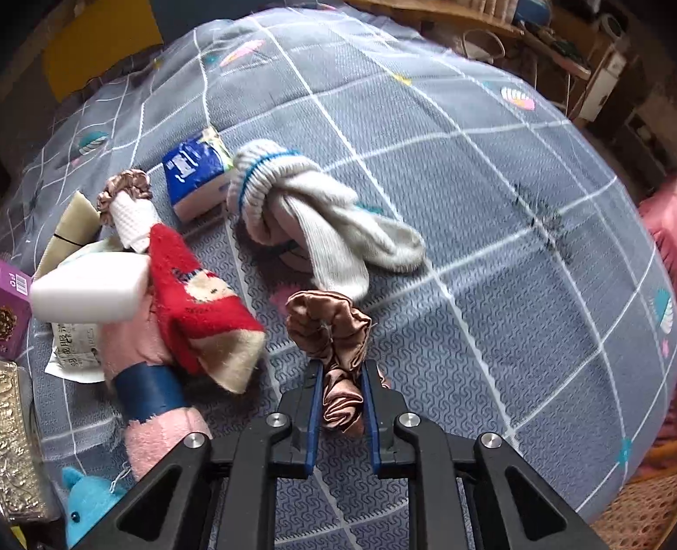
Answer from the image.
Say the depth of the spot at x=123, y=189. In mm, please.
Around 152 mm
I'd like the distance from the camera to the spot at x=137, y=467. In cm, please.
Around 7.8 cm
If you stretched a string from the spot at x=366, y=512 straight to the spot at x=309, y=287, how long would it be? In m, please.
Around 0.130 m
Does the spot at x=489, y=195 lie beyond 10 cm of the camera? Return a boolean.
True
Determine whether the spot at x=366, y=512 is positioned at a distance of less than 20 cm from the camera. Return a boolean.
True
